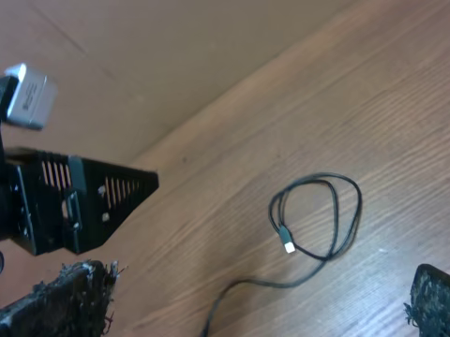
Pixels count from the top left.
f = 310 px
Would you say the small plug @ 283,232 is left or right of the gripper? right
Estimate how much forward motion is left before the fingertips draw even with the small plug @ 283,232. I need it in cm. 31.6
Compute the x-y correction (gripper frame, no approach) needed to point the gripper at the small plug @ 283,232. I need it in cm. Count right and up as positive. 2.6, -21.7
